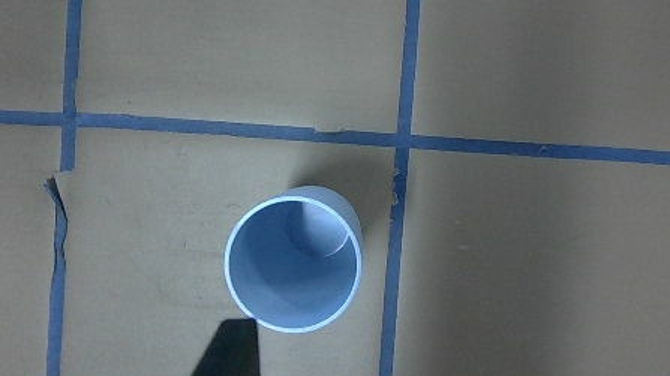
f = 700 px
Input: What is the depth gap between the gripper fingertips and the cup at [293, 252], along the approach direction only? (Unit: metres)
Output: Approx. 0.326 m.
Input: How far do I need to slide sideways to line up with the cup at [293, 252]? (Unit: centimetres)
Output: 9.9 cm to the left.
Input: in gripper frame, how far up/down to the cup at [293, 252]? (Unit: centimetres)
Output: 9.8 cm down.
